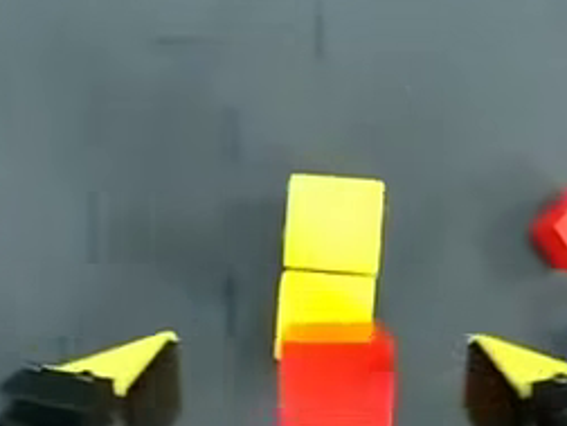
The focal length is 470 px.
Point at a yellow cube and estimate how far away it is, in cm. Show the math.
Position in the image: (336, 213)
Endpoints: (287, 221), (381, 228)
Apparent span = √((381 − 287)² + (228 − 221)²) = 94 px
Actual span ≈ 3.0 cm
Depth = focal length × actual span / apparent span = 470 × 3.0 / 94 = 15.0 cm
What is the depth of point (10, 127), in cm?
25.5
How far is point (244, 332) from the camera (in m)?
0.232
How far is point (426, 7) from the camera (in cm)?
25.7
